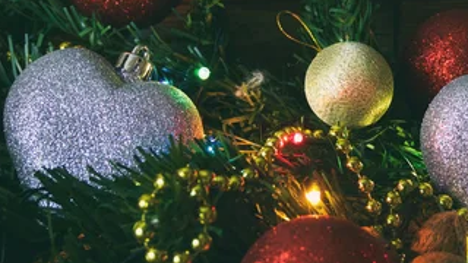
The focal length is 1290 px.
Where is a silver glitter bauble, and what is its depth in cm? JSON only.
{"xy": [91, 114], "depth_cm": 62.5}
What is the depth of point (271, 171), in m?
0.61
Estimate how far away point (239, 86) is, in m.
0.67
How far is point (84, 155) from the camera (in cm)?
62.4
